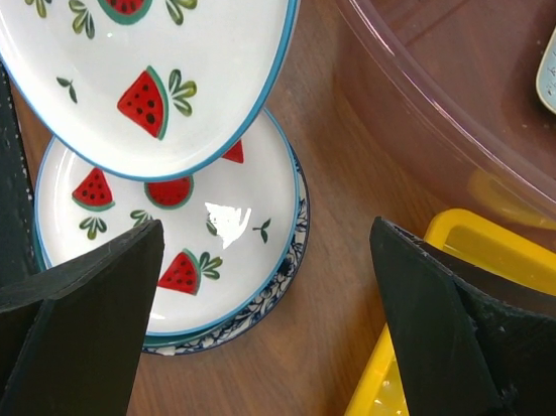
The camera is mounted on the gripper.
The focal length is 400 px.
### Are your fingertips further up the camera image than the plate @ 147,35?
no

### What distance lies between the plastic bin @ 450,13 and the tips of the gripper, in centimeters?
33.5cm

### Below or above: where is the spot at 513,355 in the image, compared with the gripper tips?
below

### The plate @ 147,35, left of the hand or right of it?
left

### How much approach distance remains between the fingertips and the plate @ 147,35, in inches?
3.6in

